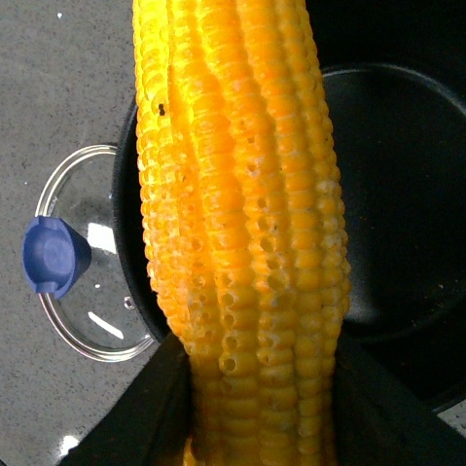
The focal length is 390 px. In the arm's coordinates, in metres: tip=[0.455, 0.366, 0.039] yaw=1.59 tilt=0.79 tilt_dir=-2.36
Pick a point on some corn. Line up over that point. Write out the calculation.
Corn: pixel (245, 237)
Going straight down, the gripper lands at: (242, 323)
Offset right in the picture: about 0.011 m
Offset up in the picture: about 0.023 m
Picture right, in the arm's axes = (cos(yaw), sin(yaw)) = (cos(1.59), sin(1.59)) = (-0.019, 1.000)
Picture up, in the arm's axes = (-sin(yaw), cos(yaw)) = (-1.000, -0.019)
Move = offset right * picture right + offset up * picture up = 0.011 * (-0.019, 1.000) + 0.023 * (-1.000, -0.019) = (-0.023, 0.011) m
New position = tip + move = (0.455, 0.366) + (-0.023, 0.011) = (0.432, 0.377) m
Distance to move = sqrt((-0.023)^2 + 0.011^2) = 0.025 m
Lined up before the move (within 0.02 m)? 0.025 >= 0.02, so no
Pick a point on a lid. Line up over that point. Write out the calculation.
Lid: pixel (96, 317)
Going straight down, the gripper lands at: (242, 323)
Offset right in the picture: about -0.206 m
Offset up in the picture: about -0.043 m
Picture right, in the arm's axes = (cos(yaw), sin(yaw)) = (cos(1.59), sin(1.59)) = (-0.019, 1.000)
Picture up, in the arm's axes = (-sin(yaw), cos(yaw)) = (-1.000, -0.019)
Move = offset right * picture right + offset up * picture up = -0.206 * (-0.019, 1.000) + (-0.043) * (-1.000, -0.019) = (0.047, -0.205) m
New position = tip + move = (0.455, 0.366) + (0.047, -0.205) = (0.502, 0.161) m
Distance to move = sqrt(0.047^2 + (-0.205)^2) = 0.210 m
Lined up before the move (within 0.02 m)? 0.210 >= 0.02, so no
